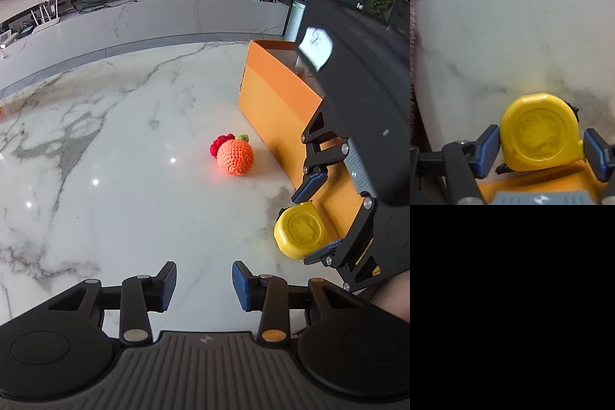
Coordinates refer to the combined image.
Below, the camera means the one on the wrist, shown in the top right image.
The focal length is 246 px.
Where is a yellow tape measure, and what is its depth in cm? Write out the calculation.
Position in the image: (541, 133)
Endpoints: (500, 139), (578, 124)
Size in pixels = √((578 - 500)² + (139 - 124)²) = 79 px
Physical size ≈ 4.3 cm
Distance = focal length × physical size / size in pixels = 246 × 4.3 / 79 = 13.4 cm
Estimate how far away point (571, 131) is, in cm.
13.0
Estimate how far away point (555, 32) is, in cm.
17.4
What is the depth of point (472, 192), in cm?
6.2
